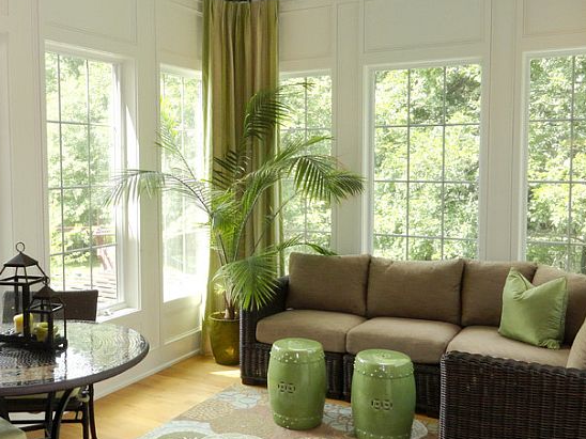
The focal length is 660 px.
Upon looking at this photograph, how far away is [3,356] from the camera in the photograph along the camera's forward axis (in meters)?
2.58

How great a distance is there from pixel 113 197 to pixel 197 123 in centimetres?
120

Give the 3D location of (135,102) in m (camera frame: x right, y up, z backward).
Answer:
(-1.08, 0.81, -4.46)

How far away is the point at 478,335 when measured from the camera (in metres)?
3.98

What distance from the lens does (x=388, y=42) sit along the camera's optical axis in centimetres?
491

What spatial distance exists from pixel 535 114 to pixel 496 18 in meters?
0.70

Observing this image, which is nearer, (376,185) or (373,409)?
(373,409)

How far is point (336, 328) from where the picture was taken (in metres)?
4.22

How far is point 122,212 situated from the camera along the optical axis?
4526 millimetres

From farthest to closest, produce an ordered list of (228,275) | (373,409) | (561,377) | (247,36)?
(247,36) > (228,275) > (373,409) > (561,377)

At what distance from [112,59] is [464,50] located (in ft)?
7.91

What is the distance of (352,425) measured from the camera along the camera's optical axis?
12.7ft

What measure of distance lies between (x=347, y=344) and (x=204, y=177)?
6.07 feet

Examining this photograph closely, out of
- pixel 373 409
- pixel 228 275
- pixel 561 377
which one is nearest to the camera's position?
pixel 561 377

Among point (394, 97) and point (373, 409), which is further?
point (394, 97)

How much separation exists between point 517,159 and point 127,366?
3123mm

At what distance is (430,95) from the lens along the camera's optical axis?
4.89 meters

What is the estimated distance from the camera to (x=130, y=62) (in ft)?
14.5

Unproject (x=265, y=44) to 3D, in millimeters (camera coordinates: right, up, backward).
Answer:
(-217, 1376, -5191)

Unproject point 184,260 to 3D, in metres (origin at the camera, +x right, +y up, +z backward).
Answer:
(-0.87, -0.32, -5.23)

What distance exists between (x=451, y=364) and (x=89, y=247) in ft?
7.93

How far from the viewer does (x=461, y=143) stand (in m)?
4.82

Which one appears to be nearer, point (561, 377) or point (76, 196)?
point (561, 377)
